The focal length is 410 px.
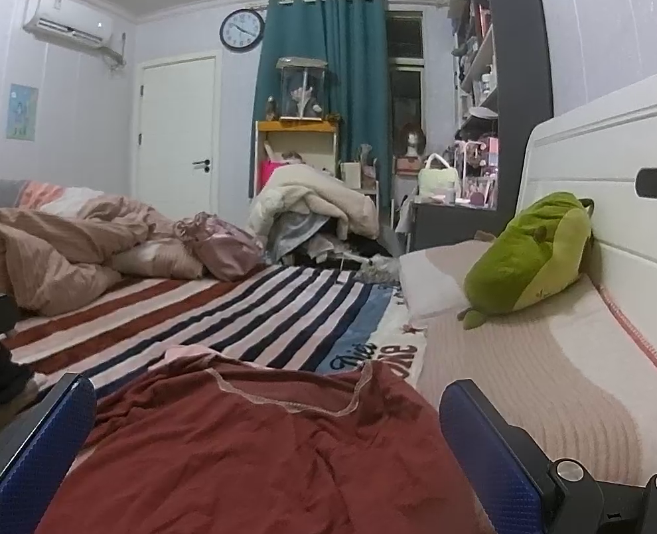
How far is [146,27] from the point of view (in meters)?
3.299

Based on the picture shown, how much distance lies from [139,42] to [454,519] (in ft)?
14.390

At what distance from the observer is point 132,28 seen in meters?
3.236

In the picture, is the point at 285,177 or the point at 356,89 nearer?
the point at 285,177

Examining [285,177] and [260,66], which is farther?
[260,66]

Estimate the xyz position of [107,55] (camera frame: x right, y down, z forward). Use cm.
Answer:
(-196.6, -198.0, 300.2)

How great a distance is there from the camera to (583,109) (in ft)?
3.009

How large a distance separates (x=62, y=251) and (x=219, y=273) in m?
0.538

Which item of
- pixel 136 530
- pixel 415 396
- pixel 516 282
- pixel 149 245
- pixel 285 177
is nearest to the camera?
pixel 136 530

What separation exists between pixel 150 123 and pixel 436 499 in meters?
3.976

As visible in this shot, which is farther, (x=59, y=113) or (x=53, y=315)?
(x=59, y=113)

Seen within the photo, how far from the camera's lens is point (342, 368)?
766 mm

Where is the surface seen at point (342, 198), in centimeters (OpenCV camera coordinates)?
(7.9, -36.2, 214.6)

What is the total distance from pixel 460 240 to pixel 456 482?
1.379 meters

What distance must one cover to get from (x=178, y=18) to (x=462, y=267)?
3.638m

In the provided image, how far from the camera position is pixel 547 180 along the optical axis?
1.196 meters

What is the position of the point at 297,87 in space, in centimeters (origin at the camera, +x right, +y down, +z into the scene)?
(-20.9, -141.4, 300.7)

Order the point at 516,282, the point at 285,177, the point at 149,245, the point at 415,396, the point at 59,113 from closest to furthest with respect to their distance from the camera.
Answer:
the point at 415,396 → the point at 516,282 → the point at 149,245 → the point at 285,177 → the point at 59,113

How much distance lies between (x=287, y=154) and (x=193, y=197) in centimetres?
101.2

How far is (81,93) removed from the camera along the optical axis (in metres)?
2.801

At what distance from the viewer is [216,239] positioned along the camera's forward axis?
130.1 cm

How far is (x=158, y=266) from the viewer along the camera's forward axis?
1.274 meters

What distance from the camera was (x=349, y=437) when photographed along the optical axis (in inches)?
19.93
